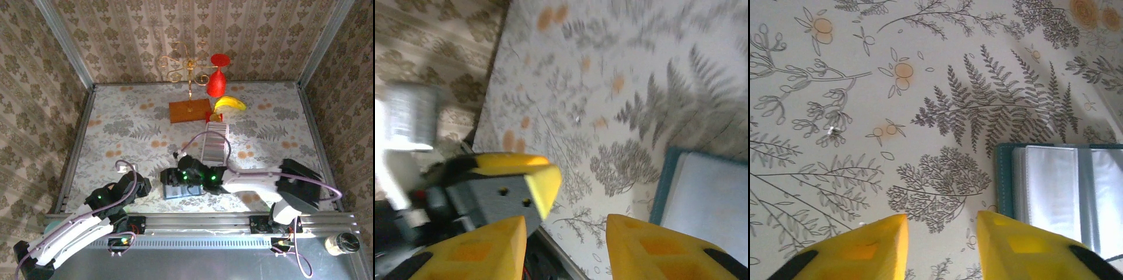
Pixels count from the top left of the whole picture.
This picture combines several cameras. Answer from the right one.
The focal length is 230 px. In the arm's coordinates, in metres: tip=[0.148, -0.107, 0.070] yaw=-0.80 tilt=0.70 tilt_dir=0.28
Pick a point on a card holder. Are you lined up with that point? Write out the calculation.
Card holder: pixel (1003, 175)
Spot straight below the gripper: (909, 205)
Offset right in the image ≈ 0.072 m
Offset up in the image ≈ 0.018 m
Image right, in the arm's axes = (cos(yaw), sin(yaw)) = (cos(-0.80), sin(-0.80)) = (0.697, -0.717)
Image up, in the arm's axes = (-sin(yaw), cos(yaw)) = (0.717, 0.697)
Move = offset right × image right + offset up × image up = 0.072 × (0.697, -0.717) + 0.018 × (0.717, 0.697) = (0.063, -0.039) m
Goal = tip + move = (0.148, -0.107) + (0.063, -0.039) = (0.211, -0.146) m
Distance to move = √(0.063² + (-0.039)²) = 0.074 m
Lined up (within 0.02 m)? 0.074 ≥ 0.02, so no
